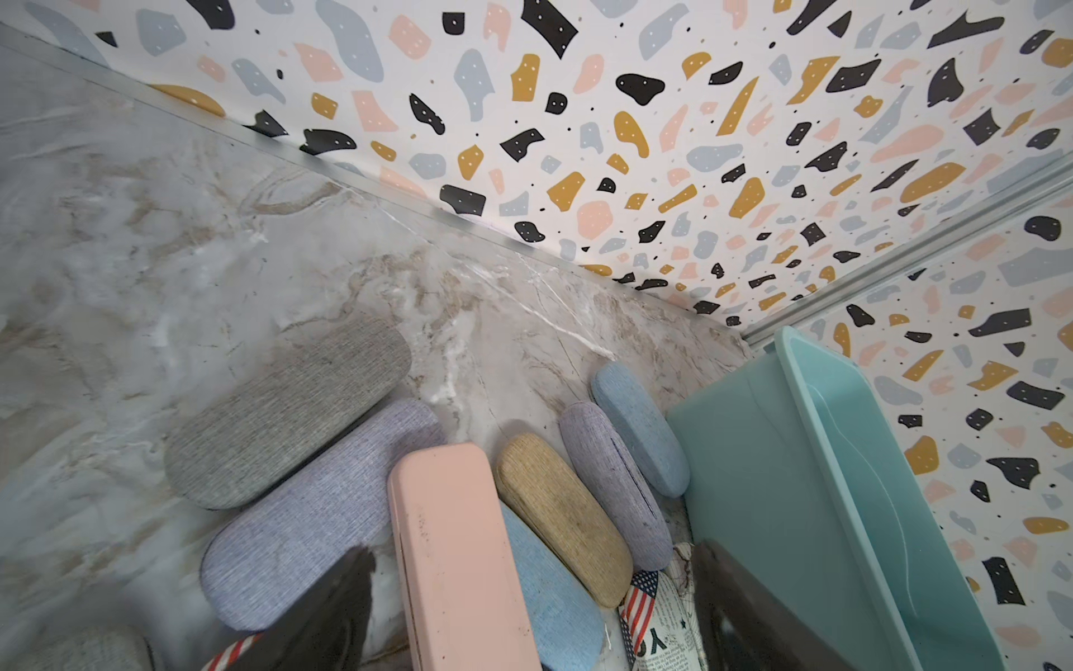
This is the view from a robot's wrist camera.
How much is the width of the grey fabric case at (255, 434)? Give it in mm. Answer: About 56 millimetres.
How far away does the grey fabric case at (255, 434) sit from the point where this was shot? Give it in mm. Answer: About 224 millimetres.
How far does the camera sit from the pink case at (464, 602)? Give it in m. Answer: About 0.224 metres.
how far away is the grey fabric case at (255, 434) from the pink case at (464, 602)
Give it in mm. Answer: About 156 millimetres.
